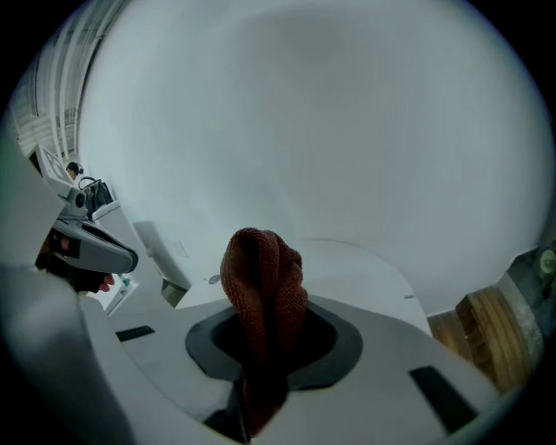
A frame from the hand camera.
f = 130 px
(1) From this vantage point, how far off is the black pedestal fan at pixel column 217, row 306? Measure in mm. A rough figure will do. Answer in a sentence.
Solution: I can't find the black pedestal fan in this picture.
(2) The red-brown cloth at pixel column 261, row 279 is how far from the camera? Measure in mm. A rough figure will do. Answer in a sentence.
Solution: The camera sees the red-brown cloth at pixel column 261, row 279 at a depth of 78 mm.
